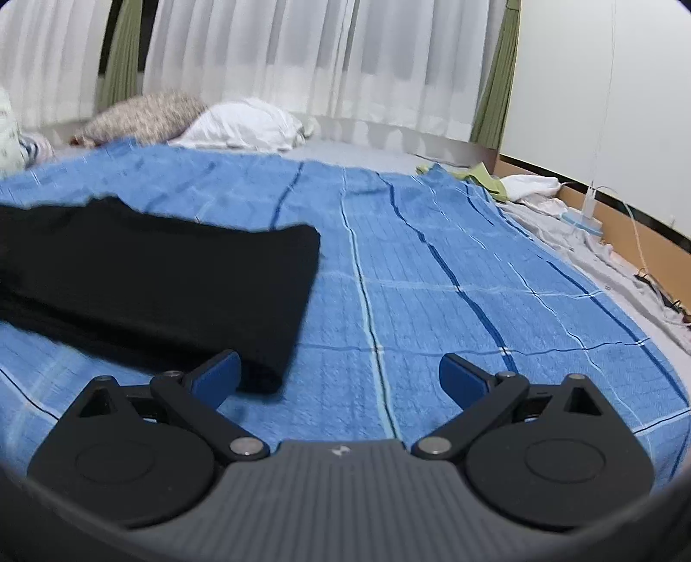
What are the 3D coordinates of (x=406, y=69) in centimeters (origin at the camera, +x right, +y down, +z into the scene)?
(32.4, -106.7, 140.0)

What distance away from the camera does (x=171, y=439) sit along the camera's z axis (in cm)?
5.3

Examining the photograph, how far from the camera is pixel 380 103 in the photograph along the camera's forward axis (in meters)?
1.51

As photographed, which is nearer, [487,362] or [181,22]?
[487,362]

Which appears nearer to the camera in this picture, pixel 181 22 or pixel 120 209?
pixel 120 209

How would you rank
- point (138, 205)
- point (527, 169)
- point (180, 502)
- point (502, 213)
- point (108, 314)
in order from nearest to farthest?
point (180, 502)
point (108, 314)
point (138, 205)
point (502, 213)
point (527, 169)

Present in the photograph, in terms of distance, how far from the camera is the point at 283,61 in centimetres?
140.0

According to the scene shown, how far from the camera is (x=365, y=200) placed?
0.58m

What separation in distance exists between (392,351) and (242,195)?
395 mm

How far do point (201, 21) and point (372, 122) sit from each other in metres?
1.17

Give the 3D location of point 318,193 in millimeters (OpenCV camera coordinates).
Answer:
(-44, -152, 576)

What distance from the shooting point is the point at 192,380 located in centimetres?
8.8

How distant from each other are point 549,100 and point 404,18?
2.833ft

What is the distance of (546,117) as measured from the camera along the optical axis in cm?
98.3

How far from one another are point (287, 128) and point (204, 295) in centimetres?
115.8

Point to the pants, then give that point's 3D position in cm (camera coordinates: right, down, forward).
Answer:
(151,277), at (-14.7, 0.0, 21.7)

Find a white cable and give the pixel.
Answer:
[637, 236]

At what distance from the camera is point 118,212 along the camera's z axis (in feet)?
1.09

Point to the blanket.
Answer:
(432, 303)

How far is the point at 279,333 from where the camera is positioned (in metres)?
0.20
